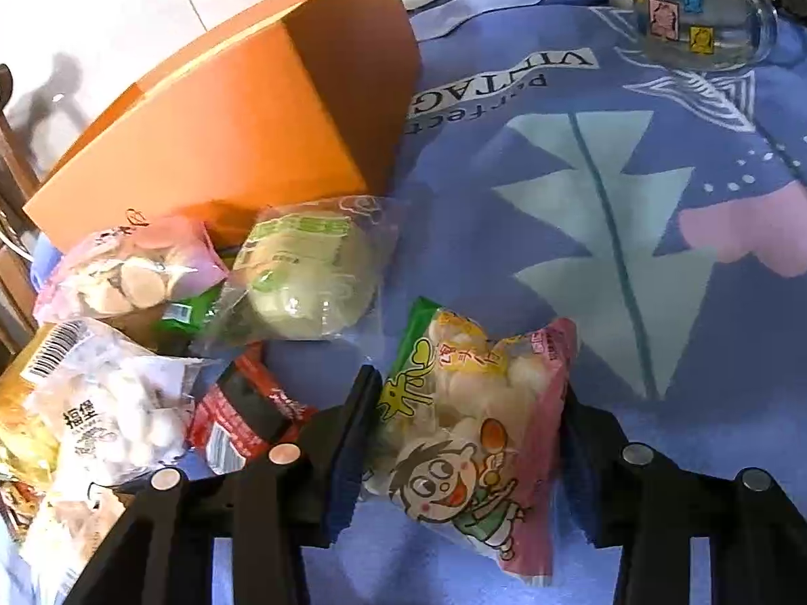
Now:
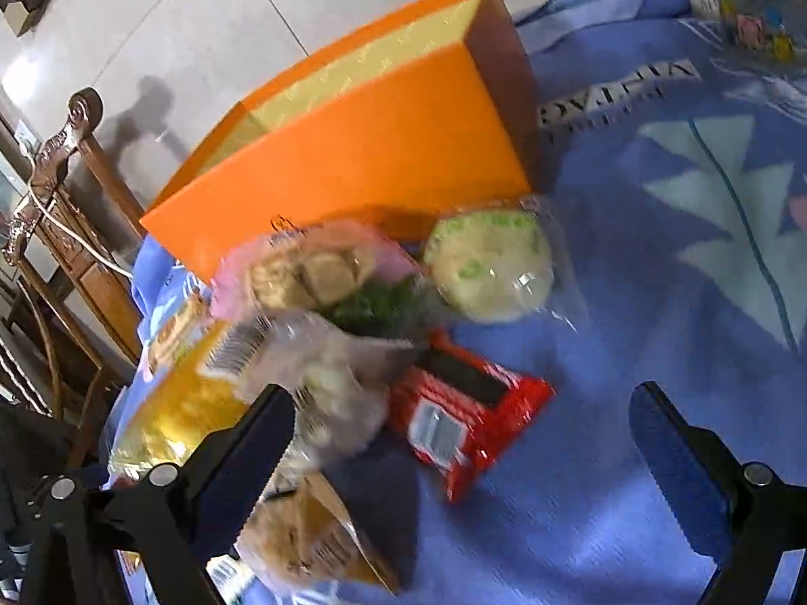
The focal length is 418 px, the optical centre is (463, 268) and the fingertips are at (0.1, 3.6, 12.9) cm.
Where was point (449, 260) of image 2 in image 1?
[251, 269]
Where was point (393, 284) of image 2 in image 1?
[200, 292]
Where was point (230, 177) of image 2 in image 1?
[88, 166]
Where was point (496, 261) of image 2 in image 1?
[291, 273]
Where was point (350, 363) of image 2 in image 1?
[139, 379]
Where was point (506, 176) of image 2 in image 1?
[342, 172]
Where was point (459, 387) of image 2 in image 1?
[241, 412]
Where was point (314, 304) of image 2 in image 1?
[131, 310]
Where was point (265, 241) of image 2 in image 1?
[94, 240]
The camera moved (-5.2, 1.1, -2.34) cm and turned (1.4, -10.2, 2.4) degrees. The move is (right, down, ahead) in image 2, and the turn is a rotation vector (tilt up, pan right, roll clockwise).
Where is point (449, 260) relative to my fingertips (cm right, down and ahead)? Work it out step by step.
In image 1: (251, 269)
Lens distortion: too large to triangulate
Estimated depth ~ 19.6 cm
Right of the camera = (x - centre x) * depth / focal length = (449 - 463) * 19.6 / 418 = -0.7 cm
Down from the camera = (y - centre y) * depth / focal length = (260 - 268) * 19.6 / 418 = -0.4 cm
From the fingertips = (right, down, depth) - fingertips = (-0.7, -0.4, 19.6) - (0.1, 3.6, 12.9) = (-0.8, -4.0, 6.7) cm
Would closing now pinch that exact spot? no
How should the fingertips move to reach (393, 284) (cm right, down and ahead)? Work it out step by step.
In image 1: (200, 292)
Lens distortion: too large to triangulate
Estimated depth ~ 20.4 cm
Right of the camera = (x - centre x) * depth / focal length = (393 - 463) * 20.4 / 418 = -3.4 cm
Down from the camera = (y - centre y) * depth / focal length = (284 - 268) * 20.4 / 418 = 0.8 cm
From the fingertips = (right, down, depth) - fingertips = (-3.4, 0.8, 20.4) - (0.1, 3.6, 12.9) = (-3.5, -2.8, 7.5) cm
Would closing now pinch that exact spot? no
